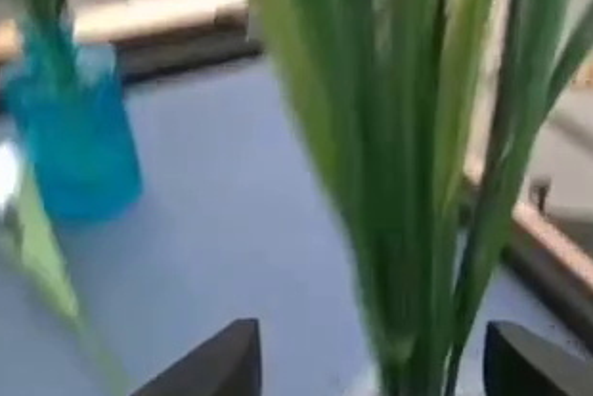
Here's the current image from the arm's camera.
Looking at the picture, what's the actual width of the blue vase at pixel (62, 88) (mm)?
57 millimetres

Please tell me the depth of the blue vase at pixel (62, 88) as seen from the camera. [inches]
12.7 inches

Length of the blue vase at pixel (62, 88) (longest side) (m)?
0.111 metres

